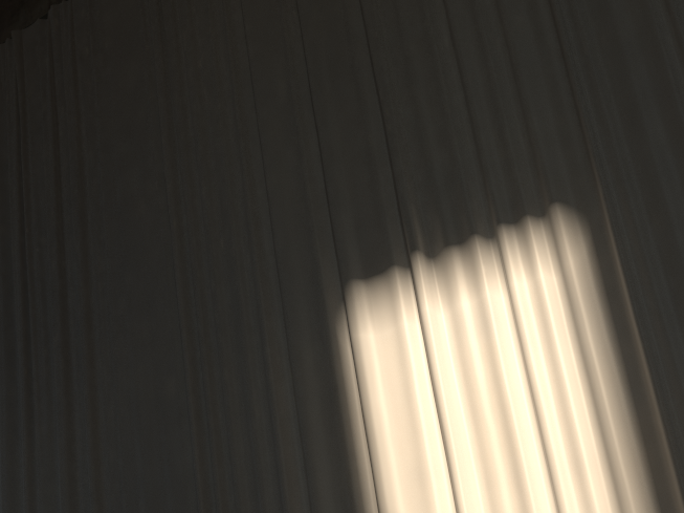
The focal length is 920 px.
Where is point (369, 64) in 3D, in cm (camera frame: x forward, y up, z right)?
(785, 150, 21)

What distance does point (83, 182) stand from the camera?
29.8 ft

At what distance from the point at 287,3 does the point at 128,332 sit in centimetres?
315

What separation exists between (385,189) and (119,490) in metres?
3.35

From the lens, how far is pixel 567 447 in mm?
5948

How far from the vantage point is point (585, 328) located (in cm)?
614

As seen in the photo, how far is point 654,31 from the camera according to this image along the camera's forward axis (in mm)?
6679

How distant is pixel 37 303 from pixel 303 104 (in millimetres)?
3215

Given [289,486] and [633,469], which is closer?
[633,469]

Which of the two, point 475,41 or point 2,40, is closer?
point 475,41

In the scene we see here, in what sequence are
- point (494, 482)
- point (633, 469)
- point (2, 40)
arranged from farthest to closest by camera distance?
point (2, 40)
point (494, 482)
point (633, 469)

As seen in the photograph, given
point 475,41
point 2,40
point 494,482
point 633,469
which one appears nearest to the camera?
point 633,469

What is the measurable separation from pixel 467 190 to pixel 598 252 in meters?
1.09

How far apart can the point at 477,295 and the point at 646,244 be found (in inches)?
45.2

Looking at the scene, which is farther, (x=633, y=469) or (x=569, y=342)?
(x=569, y=342)

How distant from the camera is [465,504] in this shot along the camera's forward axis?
19.9 ft

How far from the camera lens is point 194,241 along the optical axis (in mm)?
8071

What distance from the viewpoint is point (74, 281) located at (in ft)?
28.7

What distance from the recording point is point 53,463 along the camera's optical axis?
811 cm

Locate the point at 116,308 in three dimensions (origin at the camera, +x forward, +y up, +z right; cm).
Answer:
(829, -46, -203)

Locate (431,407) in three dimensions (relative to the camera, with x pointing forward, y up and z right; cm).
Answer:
(654, -106, 64)

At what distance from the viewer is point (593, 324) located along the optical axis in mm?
6157

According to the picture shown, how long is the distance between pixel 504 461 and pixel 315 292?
206 cm
